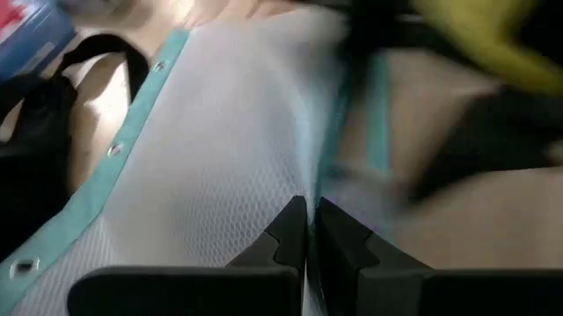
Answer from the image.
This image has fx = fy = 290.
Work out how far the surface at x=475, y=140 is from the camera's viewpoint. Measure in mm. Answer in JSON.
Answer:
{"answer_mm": 121}
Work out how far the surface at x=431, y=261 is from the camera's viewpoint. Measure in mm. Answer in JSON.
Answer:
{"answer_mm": 190}
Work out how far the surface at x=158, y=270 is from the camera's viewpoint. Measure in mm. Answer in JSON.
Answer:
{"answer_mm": 34}
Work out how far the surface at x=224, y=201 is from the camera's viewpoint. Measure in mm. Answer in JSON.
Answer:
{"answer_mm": 233}
